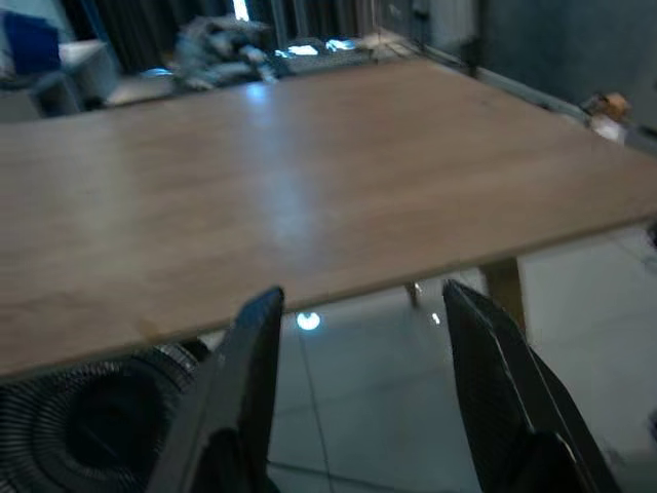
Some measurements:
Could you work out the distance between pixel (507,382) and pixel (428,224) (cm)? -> Roughly 29.2 cm in a straight line.
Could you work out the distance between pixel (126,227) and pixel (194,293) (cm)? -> Roughly 14.6 cm in a straight line.
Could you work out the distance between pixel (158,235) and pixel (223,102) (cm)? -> Roughly 48.0 cm in a straight line.
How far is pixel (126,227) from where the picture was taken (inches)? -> About 16.2 in.
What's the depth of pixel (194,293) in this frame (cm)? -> 31.8 cm or so.
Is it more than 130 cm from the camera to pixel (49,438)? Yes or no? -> No.
